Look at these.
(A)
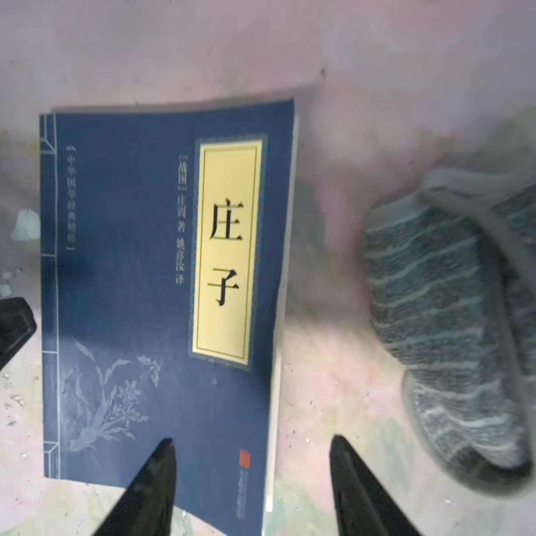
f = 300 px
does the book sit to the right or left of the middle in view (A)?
Left
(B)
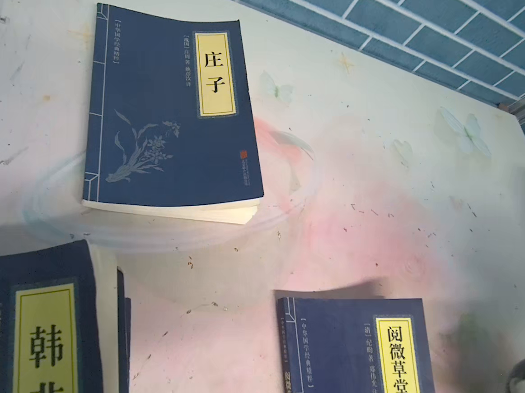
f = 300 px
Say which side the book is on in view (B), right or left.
Left
